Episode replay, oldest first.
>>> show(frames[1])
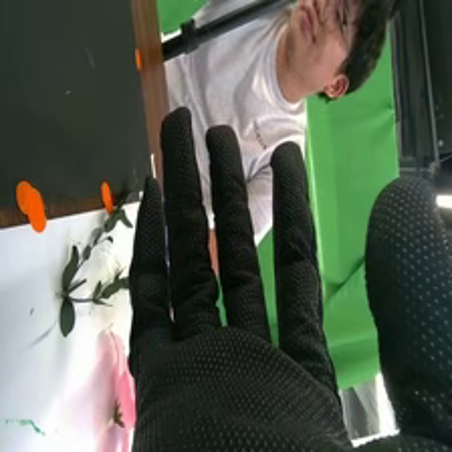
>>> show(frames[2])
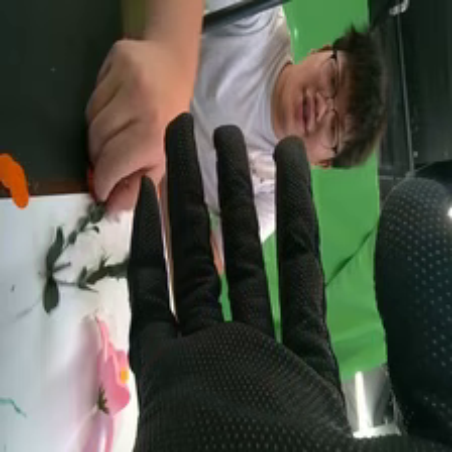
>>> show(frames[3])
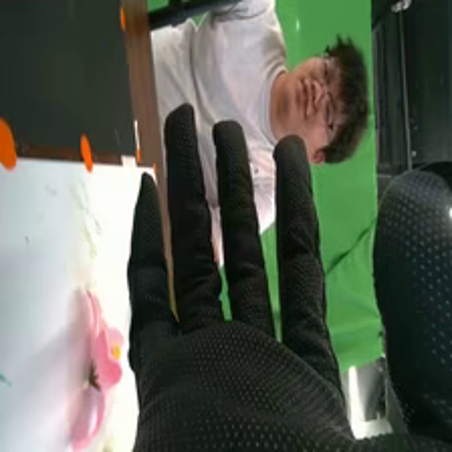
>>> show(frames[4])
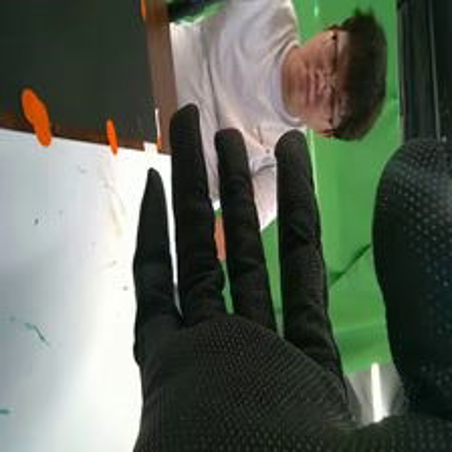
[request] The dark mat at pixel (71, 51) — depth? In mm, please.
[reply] 184 mm.
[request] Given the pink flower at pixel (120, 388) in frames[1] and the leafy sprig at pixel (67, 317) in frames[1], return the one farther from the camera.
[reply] The pink flower.
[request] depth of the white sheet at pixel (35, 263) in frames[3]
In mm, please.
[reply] 153 mm.
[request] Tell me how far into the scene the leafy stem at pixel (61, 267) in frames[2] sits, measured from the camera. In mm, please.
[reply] 175 mm.
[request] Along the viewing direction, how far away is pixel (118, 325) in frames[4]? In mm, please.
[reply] 203 mm.
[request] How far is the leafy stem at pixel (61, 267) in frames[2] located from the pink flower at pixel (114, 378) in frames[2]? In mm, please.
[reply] 65 mm.
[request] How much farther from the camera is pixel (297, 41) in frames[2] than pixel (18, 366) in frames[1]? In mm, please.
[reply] 1178 mm.
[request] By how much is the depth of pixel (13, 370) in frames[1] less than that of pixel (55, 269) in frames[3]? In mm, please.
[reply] 37 mm.
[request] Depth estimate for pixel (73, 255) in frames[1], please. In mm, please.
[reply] 180 mm.
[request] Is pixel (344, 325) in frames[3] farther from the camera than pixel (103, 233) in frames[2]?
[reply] Yep.
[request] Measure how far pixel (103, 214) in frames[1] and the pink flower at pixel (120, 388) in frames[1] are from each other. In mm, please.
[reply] 94 mm.
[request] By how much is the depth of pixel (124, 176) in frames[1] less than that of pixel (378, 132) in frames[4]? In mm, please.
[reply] 1062 mm.
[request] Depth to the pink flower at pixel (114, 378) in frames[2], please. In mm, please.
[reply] 189 mm.
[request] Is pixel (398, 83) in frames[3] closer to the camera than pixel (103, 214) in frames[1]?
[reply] Nope.
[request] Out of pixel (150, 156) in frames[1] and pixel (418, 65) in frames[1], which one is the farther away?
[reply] Pixel (418, 65) in frames[1].
